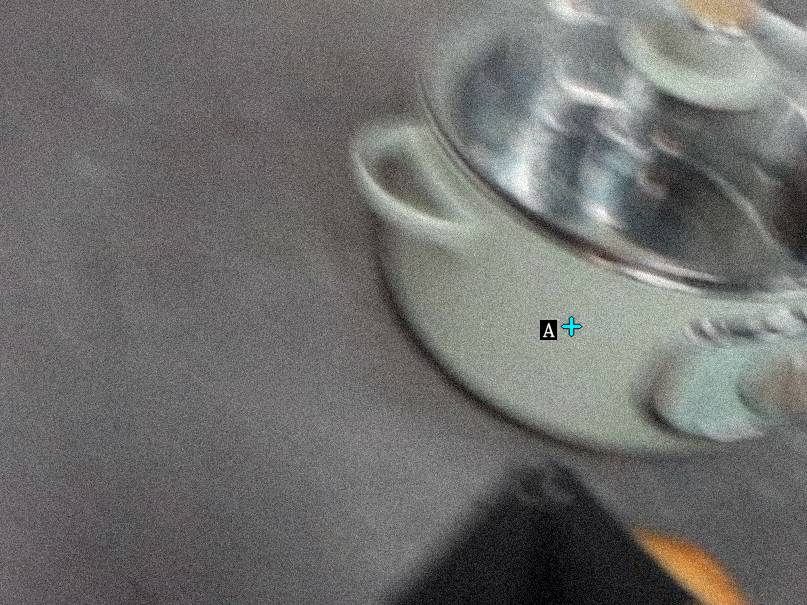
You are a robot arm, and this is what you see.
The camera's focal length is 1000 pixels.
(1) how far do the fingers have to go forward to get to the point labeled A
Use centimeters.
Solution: 27.8 centimeters
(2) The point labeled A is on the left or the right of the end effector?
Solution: right
